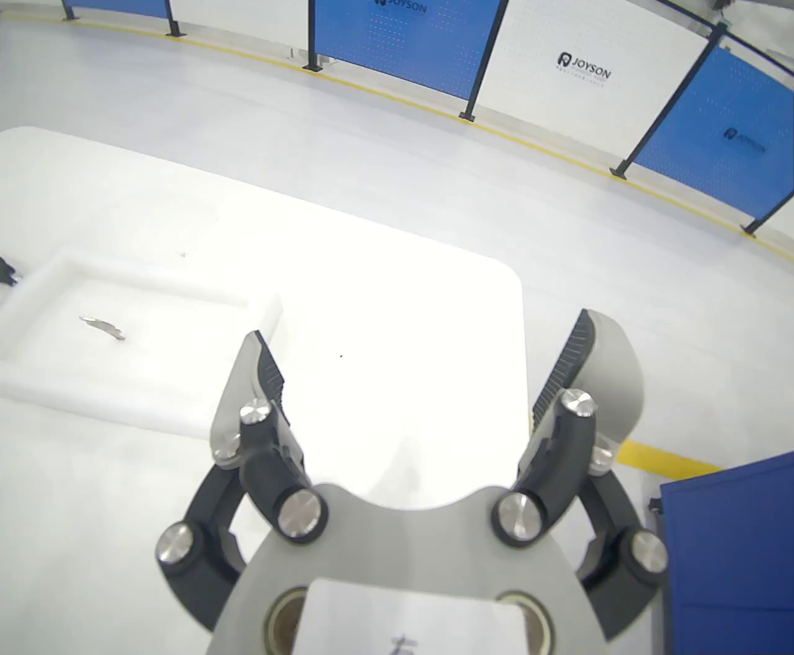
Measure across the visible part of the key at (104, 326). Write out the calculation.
Real size ≈ 4.6 cm
Edge pixels: (84, 316), (124, 337)
Size in the image = √((124 - 84)² + (337 - 316)²) = 45 px
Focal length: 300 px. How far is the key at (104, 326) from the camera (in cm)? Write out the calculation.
Depth = focal length × real size / size in the image = 300 × 4.6 / 45 = 30.7 cm
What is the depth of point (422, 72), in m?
2.513
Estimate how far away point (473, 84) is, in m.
2.486
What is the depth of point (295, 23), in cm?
238.7
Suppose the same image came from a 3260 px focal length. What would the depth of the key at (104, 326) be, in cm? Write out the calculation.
Depth = focal length × real size / size in the image = 3260 × 4.6 / 45 = 333.2 cm
